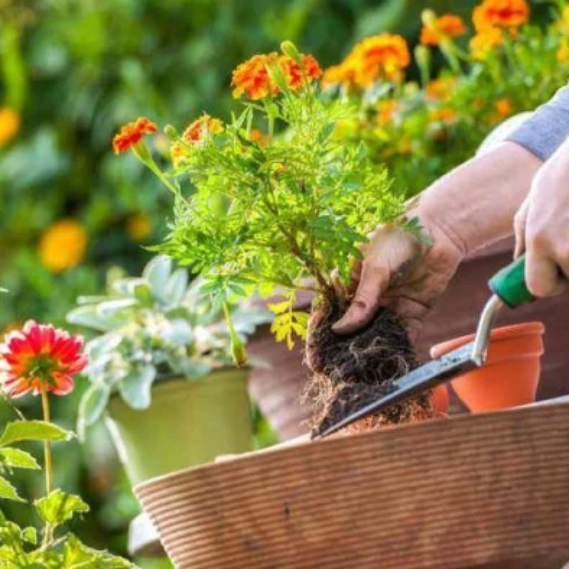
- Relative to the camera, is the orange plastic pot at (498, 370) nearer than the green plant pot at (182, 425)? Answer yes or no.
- Yes.
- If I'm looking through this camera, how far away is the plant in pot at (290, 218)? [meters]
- About 2.350 meters.
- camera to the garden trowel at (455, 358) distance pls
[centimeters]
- About 223.5 centimeters.
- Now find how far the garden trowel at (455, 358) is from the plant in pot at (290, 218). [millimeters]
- About 210 millimeters.
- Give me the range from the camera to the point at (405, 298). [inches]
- About 96.9 inches.
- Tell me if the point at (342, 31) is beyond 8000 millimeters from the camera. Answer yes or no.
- No.
